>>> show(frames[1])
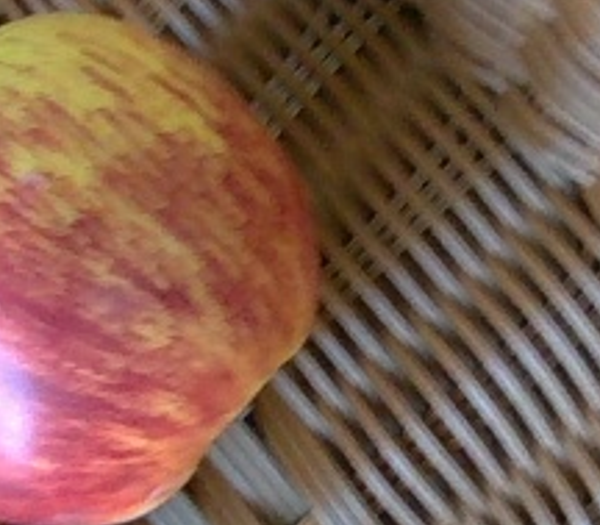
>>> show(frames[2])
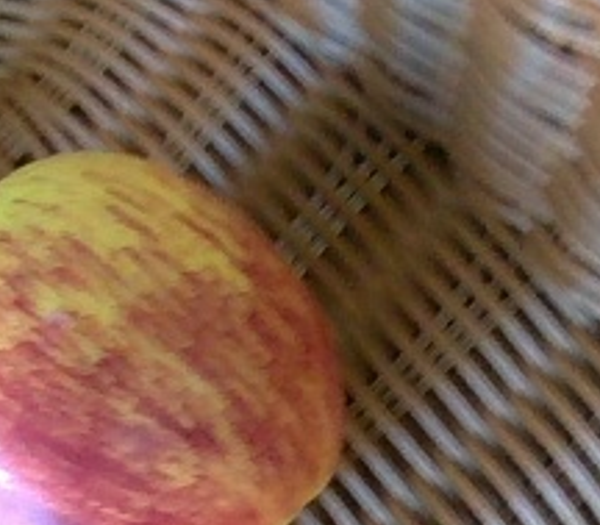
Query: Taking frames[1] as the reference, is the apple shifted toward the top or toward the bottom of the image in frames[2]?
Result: toward the bottom
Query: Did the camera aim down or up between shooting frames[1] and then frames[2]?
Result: up
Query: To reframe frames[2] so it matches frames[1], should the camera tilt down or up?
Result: down
